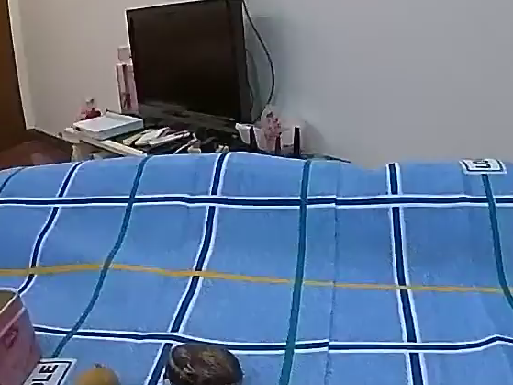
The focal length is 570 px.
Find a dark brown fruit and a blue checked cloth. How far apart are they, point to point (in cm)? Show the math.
Dark brown fruit: at (205, 376), depth ≈ 28.8 cm
Blue checked cloth: at (384, 309), depth ≈ 37.8 cm
Offset across the image ≈ 10.8 cm
Depth offset = 37.8 - 28.8 = 9.0 cm
Total distance = √(offset across the image² + depth offset²) = √(10.8² + 9.0²) = 14.1 cm
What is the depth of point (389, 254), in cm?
42.9
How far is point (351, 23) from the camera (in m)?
1.542
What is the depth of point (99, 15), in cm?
265.3
